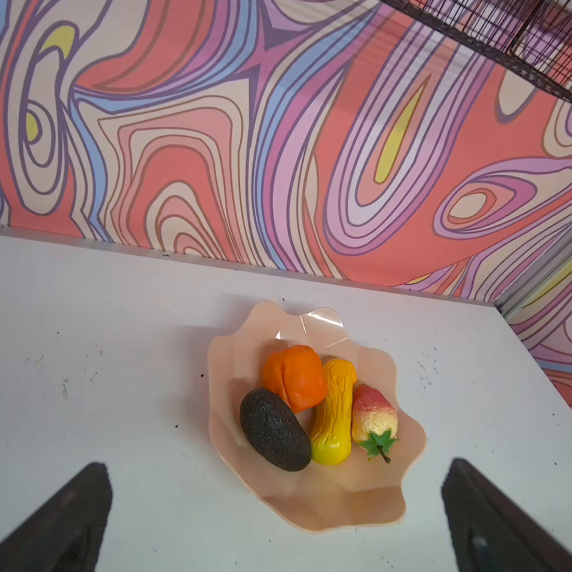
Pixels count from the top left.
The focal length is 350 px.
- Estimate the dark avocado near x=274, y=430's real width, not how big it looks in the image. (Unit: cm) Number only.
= 5.0
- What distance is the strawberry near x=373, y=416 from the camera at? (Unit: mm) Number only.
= 372
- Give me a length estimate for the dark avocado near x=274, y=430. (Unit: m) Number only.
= 0.089
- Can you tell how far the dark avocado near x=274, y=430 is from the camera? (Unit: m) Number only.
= 0.339
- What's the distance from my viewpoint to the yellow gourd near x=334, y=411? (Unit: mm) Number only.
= 388
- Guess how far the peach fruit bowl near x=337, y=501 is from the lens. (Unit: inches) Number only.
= 13.5
